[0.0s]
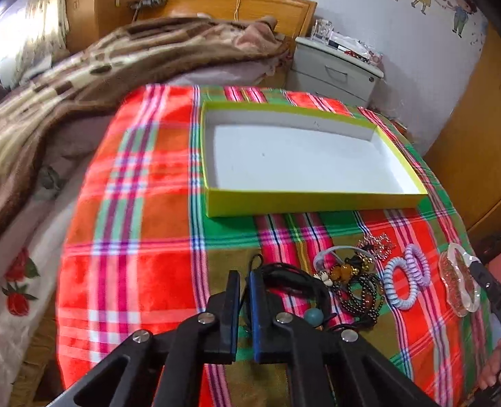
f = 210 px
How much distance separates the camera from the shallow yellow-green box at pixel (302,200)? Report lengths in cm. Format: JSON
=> {"result_cm": 17.0}
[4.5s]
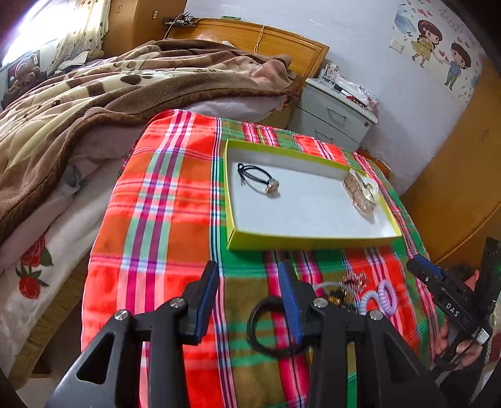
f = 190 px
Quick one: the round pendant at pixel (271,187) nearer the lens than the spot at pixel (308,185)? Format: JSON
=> {"result": true}
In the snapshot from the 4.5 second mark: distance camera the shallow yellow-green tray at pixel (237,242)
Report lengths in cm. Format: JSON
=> {"result_cm": 17.5}
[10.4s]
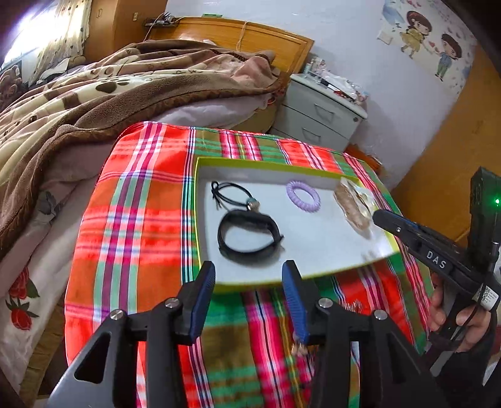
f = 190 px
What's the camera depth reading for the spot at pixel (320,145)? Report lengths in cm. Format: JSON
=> {"result_cm": 87.2}
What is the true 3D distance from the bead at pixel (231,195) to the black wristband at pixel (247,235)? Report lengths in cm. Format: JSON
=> {"result_cm": 5.6}
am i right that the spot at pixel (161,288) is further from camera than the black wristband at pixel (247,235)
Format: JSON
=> {"result": false}
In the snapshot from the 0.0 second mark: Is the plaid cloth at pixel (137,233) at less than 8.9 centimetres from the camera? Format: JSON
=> {"result": false}
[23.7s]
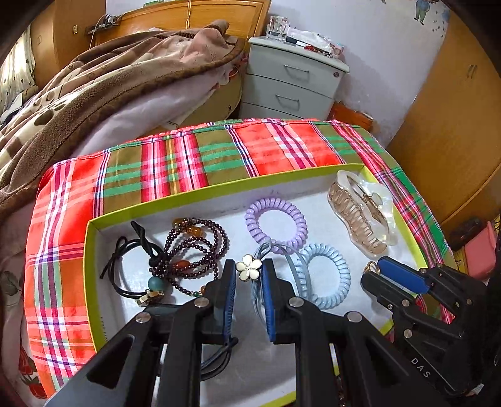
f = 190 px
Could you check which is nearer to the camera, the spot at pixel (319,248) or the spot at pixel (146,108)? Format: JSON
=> {"result": "spot at pixel (319,248)"}
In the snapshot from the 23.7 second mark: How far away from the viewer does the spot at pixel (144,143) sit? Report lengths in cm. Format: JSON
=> {"result_cm": 19.7}
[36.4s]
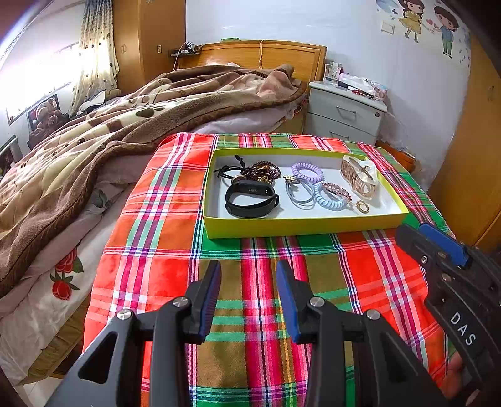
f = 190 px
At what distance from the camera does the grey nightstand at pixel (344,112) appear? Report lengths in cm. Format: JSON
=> {"result_cm": 74.9}
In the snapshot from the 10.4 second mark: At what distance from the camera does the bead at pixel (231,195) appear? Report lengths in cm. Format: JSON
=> {"result_cm": 23.3}
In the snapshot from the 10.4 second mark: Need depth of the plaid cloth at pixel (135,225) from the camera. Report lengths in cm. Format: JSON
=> {"result_cm": 17.3}
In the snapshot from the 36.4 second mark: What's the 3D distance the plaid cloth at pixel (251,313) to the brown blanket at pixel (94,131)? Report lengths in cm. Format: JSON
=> {"result_cm": 87.9}
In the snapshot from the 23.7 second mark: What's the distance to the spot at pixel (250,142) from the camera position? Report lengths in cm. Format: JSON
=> {"result_cm": 21.9}
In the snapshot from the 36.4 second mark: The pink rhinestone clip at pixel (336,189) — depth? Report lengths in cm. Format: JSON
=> {"result_cm": 25.6}
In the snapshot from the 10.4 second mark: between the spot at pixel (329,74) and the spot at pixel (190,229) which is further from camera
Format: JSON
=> {"result": "spot at pixel (329,74)"}
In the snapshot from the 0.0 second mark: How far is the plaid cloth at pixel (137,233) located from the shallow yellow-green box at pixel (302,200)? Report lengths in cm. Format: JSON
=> {"result_cm": 13.6}
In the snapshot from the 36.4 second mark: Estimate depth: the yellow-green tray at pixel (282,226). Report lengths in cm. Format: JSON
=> {"result_cm": 20.0}
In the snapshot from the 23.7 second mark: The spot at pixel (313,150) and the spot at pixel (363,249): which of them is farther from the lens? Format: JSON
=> {"result": "spot at pixel (313,150)"}
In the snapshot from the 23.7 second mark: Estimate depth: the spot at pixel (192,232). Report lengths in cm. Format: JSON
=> {"result_cm": 14.3}
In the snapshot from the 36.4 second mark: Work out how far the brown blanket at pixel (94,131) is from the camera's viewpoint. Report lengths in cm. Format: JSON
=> {"result_cm": 55.5}
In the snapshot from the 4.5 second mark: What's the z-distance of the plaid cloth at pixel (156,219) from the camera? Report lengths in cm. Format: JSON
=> {"result_cm": 18.2}
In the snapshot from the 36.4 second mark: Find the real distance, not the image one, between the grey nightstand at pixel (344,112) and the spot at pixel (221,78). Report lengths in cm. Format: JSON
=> {"result_cm": 70.9}
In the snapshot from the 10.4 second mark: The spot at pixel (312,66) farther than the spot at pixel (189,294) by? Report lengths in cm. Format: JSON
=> {"result_cm": 58.9}
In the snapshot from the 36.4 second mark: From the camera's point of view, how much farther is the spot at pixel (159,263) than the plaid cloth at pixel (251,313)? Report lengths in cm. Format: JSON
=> {"result_cm": 2.6}
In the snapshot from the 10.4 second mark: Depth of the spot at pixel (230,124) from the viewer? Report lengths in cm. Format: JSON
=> {"result_cm": 59.1}
